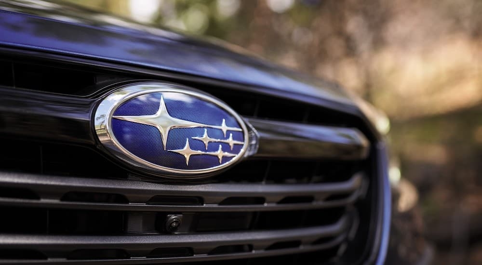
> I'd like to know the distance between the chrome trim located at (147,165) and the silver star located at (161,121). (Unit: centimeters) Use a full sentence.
The 3D distance between the chrome trim located at (147,165) and the silver star located at (161,121) comes to 5 cm.
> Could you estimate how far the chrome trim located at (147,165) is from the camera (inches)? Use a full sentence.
In camera coordinates, the chrome trim located at (147,165) has a depth of 26 in.
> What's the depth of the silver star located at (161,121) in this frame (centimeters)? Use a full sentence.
The silver star located at (161,121) sits 68 cm from the camera.
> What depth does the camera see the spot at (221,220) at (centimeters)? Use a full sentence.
The spot at (221,220) is at a depth of 75 cm.
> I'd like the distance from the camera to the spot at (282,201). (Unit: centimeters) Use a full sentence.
Looking through the camera, the spot at (282,201) is about 81 cm away.
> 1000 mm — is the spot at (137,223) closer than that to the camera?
Yep.
